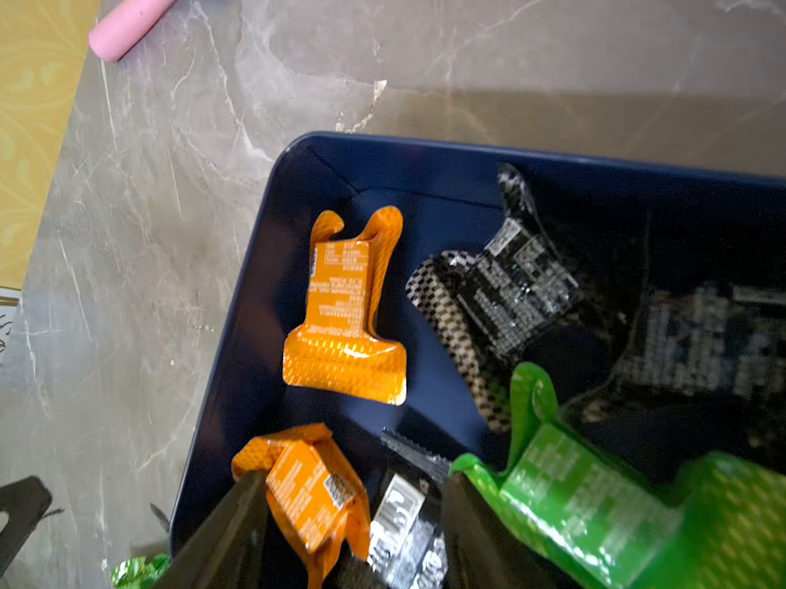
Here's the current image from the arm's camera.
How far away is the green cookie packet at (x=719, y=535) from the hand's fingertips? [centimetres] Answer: 10.5
